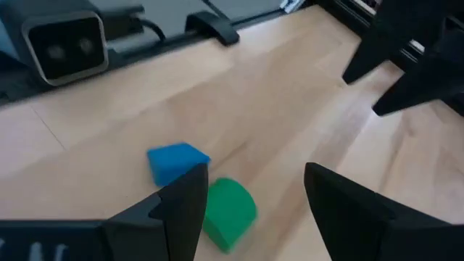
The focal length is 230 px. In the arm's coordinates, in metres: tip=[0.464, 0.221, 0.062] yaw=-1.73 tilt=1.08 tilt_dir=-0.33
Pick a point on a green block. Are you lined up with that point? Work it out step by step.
Green block: at (230, 206)
Going straight down, the gripper lands at: (230, 202)
Gap right in the picture ≈ -0.001 m
Gap up in the picture ≈ -0.002 m
Picture right, in the arm's axes = (cos(yaw), sin(yaw)) = (cos(-1.73), sin(-1.73)) = (-0.159, -0.987)
Picture up, in the arm's axes = (-sin(yaw), cos(yaw)) = (0.987, -0.159)
Move = gap right × picture right + gap up × picture up = -0.001 × (-0.159, -0.987) + (-0.002) × (0.987, -0.159) = (-0.002, 0.001) m
Target = tip + move = (0.464, 0.221) + (-0.002, 0.001) = (0.462, 0.222) m
Distance to move = √((-0.002)² + 0.001²) = 0.002 m
Lined up (within 0.02 m)? 0.002 < 0.02, so yes
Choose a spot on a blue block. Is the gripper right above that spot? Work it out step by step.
Blue block: at (172, 159)
Going straight down, the gripper lands at: (230, 202)
Gap right in the picture ≈ -0.038 m
Gap up in the picture ≈ 0.022 m
Picture right, in the arm's axes = (cos(yaw), sin(yaw)) = (cos(-1.73), sin(-1.73)) = (-0.159, -0.987)
Picture up, in the arm's axes = (-sin(yaw), cos(yaw)) = (0.987, -0.159)
Move = gap right × picture right + gap up × picture up = -0.038 × (-0.159, -0.987) + 0.022 × (0.987, -0.159) = (0.028, 0.034) m
Target = tip + move = (0.464, 0.221) + (0.028, 0.034) = (0.492, 0.255) m
Distance to move = √(0.028² + 0.034²) = 0.044 m
Lined up (within 0.02 m)? 0.044 ≥ 0.02, so no
